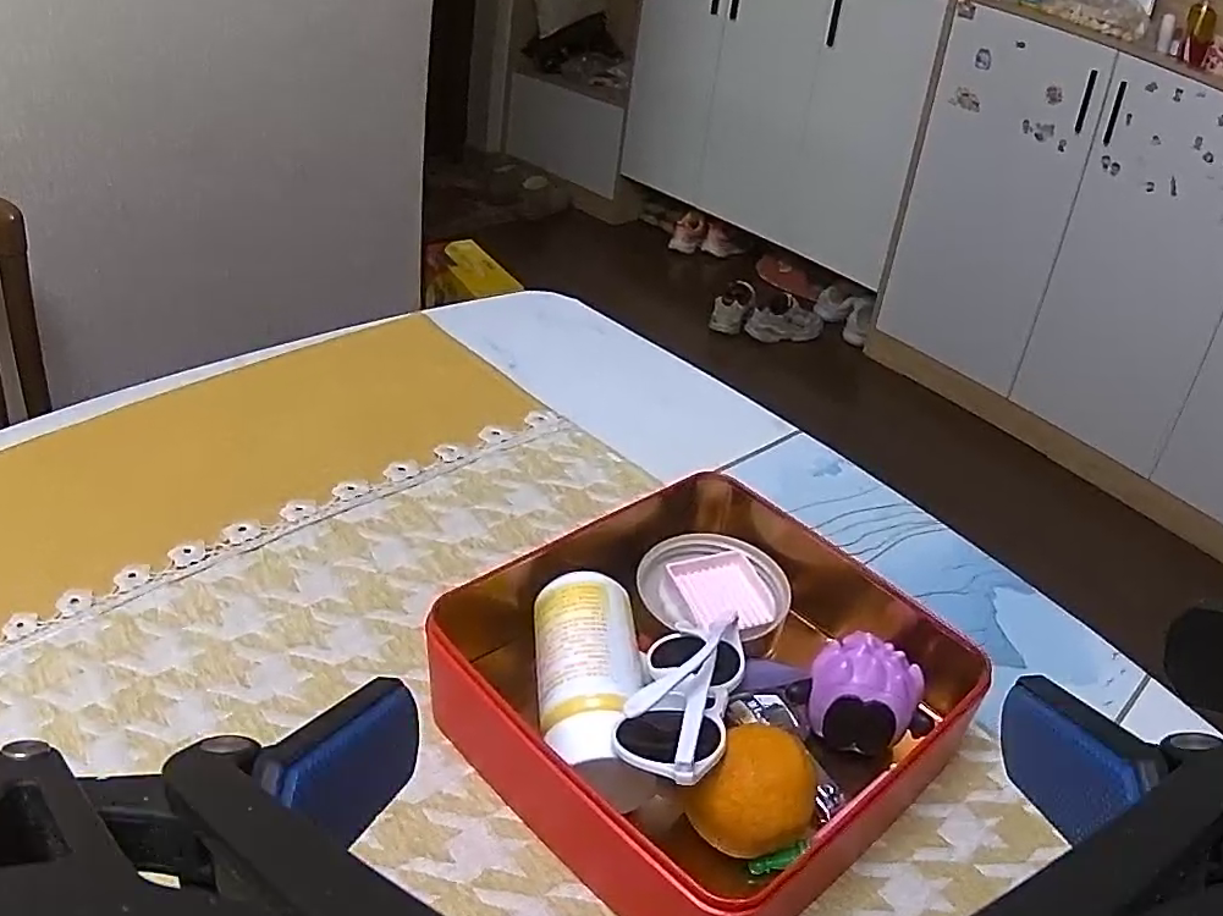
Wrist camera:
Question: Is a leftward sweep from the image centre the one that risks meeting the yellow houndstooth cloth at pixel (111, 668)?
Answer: yes

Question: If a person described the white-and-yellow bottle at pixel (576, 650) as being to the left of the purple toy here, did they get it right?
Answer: yes

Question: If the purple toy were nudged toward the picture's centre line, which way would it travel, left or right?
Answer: left

